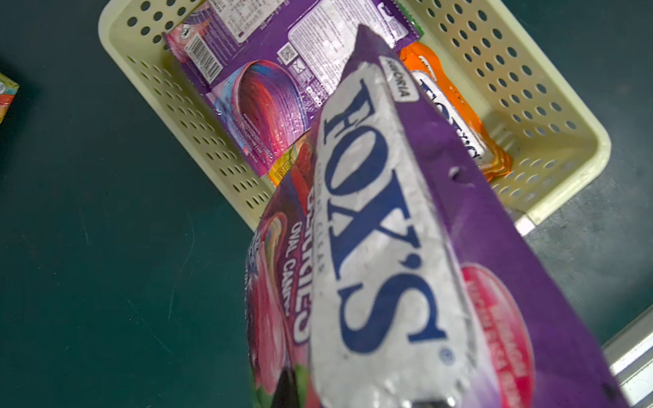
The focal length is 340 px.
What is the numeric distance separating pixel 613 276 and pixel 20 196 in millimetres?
562

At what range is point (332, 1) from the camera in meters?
0.24

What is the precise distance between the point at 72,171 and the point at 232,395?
263 millimetres

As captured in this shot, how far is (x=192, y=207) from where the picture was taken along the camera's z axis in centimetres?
31.8

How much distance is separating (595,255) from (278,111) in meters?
0.29

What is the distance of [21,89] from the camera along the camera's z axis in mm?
311

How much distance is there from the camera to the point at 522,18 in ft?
0.94

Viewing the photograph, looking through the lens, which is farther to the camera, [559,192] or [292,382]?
[559,192]

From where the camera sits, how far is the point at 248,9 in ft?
0.81

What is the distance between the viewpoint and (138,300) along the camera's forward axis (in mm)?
331

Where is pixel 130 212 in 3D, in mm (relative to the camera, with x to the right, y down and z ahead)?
(-194, 8, 321)

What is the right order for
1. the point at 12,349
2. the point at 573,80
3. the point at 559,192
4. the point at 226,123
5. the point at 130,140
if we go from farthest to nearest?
the point at 12,349
the point at 130,140
the point at 573,80
the point at 226,123
the point at 559,192

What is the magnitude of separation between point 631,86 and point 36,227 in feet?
1.83

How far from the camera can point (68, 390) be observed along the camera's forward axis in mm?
346

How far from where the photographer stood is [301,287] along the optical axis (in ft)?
0.29

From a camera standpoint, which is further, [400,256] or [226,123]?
[226,123]

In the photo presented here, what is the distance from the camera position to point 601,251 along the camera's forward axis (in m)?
0.31

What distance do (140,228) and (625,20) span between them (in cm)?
45.4

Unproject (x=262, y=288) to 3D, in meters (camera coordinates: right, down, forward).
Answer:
(-0.023, 0.028, 0.119)

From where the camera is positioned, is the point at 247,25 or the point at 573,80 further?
the point at 573,80

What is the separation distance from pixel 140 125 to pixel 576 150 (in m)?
0.35

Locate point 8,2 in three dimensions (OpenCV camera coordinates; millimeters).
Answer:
(-306, -182, 302)

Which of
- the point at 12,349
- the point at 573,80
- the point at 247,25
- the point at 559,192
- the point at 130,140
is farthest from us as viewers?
the point at 12,349
